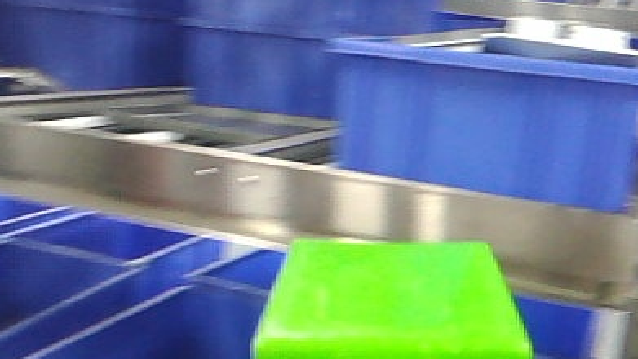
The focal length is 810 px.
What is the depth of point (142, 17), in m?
1.559
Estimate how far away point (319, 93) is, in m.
1.450
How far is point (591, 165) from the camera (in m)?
0.868
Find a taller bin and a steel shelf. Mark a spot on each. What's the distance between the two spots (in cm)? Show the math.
Taller bin: pixel (490, 121), depth ≈ 88.8 cm
Steel shelf: pixel (279, 195), depth ≈ 95.3 cm
Offset in the image plane ≈ 25.2 cm
Depth offset = 95.3 − 88.8 = 6.5 cm
Distance = √(offset in the image plane² + depth offset²) = √(25.2² + 6.5²) = 26.0 cm
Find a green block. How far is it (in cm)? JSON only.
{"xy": [392, 343], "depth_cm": 9.1}
